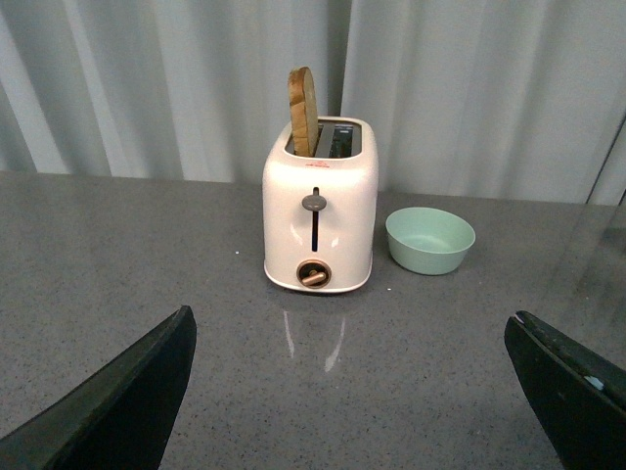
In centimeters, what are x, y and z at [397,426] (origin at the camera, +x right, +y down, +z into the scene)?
(7.3, 15.9, 33.2)

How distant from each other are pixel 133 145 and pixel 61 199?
0.525 ft

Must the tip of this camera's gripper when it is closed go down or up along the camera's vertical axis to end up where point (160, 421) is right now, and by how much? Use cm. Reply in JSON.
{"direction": "down", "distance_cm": 1.8}

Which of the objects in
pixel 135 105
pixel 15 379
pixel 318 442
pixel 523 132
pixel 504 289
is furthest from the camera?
pixel 135 105

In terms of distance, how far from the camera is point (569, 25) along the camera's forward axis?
22.31 inches

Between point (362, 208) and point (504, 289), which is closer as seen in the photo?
point (362, 208)

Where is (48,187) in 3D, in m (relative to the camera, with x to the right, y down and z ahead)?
(-0.507, -0.102, 0.742)

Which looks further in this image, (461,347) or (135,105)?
(135,105)

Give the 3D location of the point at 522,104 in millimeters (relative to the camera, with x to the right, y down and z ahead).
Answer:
(343, -222, 631)

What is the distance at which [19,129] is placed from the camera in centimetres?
75.1

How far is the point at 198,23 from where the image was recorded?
60.3cm

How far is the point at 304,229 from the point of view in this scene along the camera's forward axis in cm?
41.6

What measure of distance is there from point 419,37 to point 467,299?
401 millimetres

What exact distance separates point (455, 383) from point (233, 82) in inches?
22.69

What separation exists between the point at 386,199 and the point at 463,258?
0.242m

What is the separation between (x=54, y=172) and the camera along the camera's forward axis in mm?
791

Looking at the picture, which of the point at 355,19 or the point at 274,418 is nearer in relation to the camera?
the point at 274,418

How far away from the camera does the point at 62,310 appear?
45.0 centimetres

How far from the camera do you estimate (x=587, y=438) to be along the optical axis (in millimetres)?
75

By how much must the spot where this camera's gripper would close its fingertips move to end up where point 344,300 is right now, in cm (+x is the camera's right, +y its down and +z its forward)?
(3.0, 5.0, 37.1)

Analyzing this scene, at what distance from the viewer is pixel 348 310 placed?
456mm

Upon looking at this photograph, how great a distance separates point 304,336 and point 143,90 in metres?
0.544

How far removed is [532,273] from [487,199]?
0.239 metres

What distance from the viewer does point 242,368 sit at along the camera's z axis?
382mm

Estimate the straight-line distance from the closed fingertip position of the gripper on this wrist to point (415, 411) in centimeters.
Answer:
28.7

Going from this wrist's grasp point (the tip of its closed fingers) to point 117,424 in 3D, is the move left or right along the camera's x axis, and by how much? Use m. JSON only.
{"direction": "left", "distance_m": 0.043}

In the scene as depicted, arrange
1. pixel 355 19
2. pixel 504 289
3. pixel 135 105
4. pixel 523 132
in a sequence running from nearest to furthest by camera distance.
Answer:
pixel 504 289
pixel 355 19
pixel 523 132
pixel 135 105
